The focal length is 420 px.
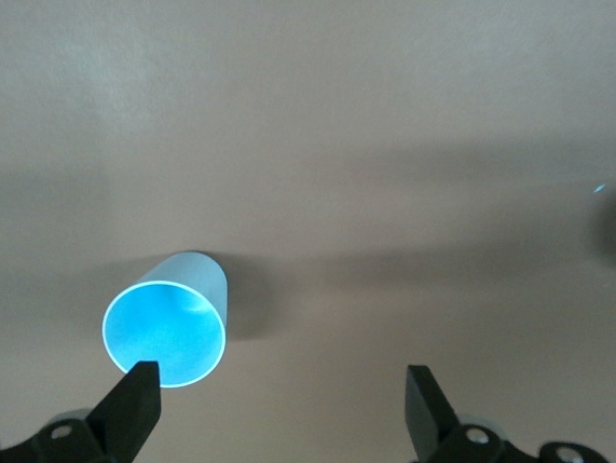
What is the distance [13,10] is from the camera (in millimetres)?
282

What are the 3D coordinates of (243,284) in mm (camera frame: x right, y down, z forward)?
(-53, 44, 346)

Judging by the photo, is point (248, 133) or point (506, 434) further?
point (506, 434)

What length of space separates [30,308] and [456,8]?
15.93 inches

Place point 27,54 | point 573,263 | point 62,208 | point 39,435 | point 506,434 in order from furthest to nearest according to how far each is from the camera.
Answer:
point 506,434 > point 573,263 > point 62,208 > point 27,54 > point 39,435

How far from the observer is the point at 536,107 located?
0.32 metres

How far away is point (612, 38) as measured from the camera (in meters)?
0.30

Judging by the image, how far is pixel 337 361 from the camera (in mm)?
370

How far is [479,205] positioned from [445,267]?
0.189ft

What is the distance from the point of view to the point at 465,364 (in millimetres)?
377

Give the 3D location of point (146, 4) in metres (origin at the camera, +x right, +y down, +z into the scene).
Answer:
(-0.111, -0.155, 0.284)

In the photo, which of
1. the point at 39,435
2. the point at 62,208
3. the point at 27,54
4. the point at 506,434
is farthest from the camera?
the point at 506,434

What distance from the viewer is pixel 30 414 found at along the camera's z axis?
1.223 feet

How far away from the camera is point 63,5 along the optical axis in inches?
11.11

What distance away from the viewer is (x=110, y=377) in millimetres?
365

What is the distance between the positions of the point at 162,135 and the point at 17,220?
13.4 cm

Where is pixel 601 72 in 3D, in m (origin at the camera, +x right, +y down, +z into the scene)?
(0.220, -0.119, 0.310)

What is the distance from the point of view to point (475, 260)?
0.35 meters

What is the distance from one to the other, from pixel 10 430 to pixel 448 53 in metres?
0.49

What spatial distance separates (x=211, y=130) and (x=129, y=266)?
0.13 metres

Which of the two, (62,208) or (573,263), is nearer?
(62,208)

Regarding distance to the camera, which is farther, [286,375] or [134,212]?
[286,375]

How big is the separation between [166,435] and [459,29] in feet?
1.38
